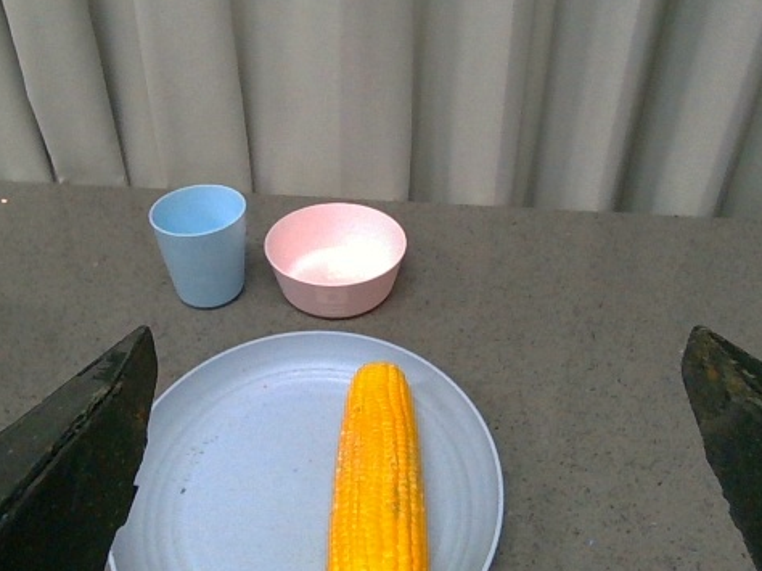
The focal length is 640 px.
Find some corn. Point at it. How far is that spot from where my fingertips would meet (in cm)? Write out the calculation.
Where the fingertips would meet: at (404, 343), depth ≈ 10.0 cm
Corn: at (376, 528), depth ≈ 31.6 cm
Forward = object depth − fingertip depth = 31.6 − 10.0 = 21.6 cm
Right of the fingertips ≈ 0.3 cm
Down from the fingertips ≈ 14.1 cm
Straight-line distance = √(forward² + right² + down²) = √(21.6² + 0.3² + 14.1²) = 25.8 cm
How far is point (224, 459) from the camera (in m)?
0.405
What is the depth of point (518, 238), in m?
0.628
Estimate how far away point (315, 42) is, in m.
0.604
